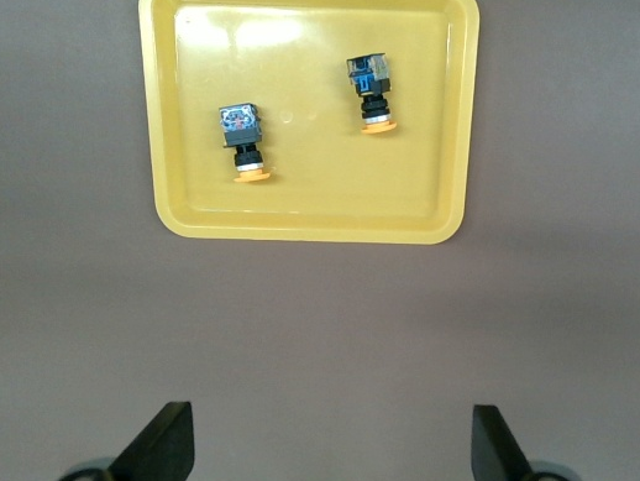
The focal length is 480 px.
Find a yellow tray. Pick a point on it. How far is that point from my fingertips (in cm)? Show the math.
Where the fingertips would meet: at (337, 416), depth ≈ 16.4 cm
Yellow tray: at (168, 104), depth ≈ 49.9 cm
Forward = object depth - fingertip depth = 49.9 - 16.4 = 33.5 cm
Right of the fingertips ≈ -19.9 cm
Down from the fingertips ≈ -20.4 cm
Straight-line distance = sqrt(forward^2 + right^2 + down^2) = sqrt(33.5^2 + (-19.9)^2 + (-20.4)^2) = 44.0 cm
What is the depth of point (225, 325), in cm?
57.6
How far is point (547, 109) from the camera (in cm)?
51.4
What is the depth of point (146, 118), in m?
0.516
